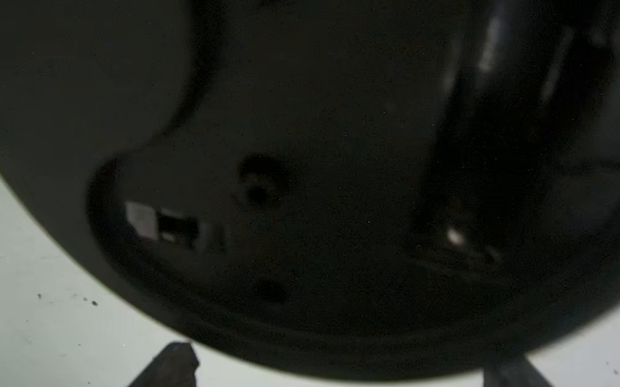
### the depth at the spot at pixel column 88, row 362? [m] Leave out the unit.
0.216

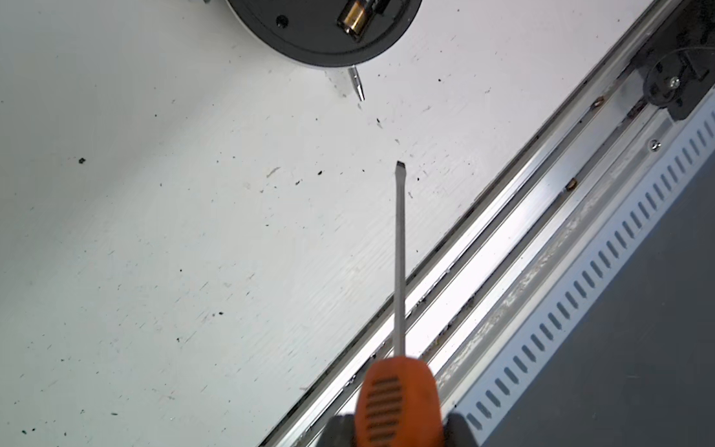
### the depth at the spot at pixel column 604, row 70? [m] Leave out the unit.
0.331

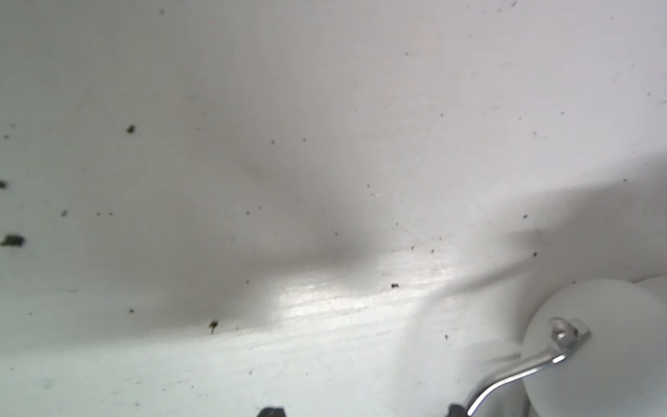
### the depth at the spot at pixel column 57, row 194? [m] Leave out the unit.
0.096

